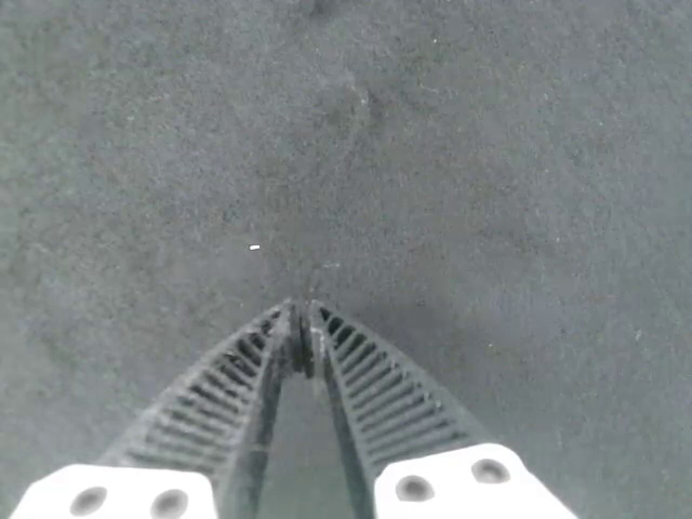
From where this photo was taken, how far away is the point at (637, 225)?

~6.4 inches.

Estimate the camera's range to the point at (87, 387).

~5.3 inches.

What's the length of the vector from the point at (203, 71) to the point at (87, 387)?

~3.7 inches.

